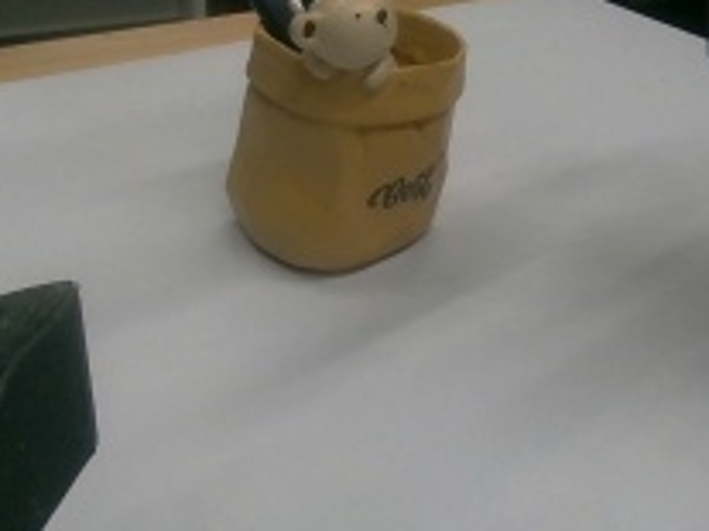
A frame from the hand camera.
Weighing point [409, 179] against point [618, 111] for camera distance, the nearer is point [409, 179].
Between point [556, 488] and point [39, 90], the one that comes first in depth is point [556, 488].
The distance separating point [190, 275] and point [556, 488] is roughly 14.3 cm.
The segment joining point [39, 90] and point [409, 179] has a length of 22.0 cm.
